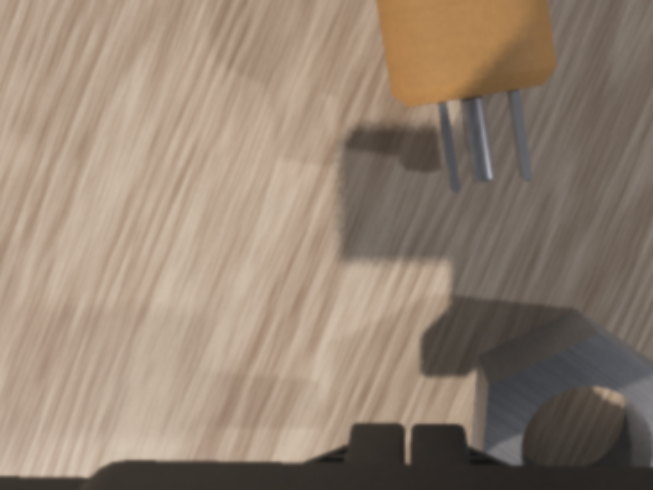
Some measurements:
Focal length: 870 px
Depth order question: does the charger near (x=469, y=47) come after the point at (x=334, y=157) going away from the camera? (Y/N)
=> N
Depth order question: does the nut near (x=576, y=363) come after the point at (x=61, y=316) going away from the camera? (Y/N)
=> N
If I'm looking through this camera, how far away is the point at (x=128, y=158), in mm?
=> 177 mm
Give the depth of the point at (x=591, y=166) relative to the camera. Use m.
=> 0.170 m
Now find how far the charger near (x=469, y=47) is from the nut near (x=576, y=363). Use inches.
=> 2.4 in
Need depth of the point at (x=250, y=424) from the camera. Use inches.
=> 7.2 in
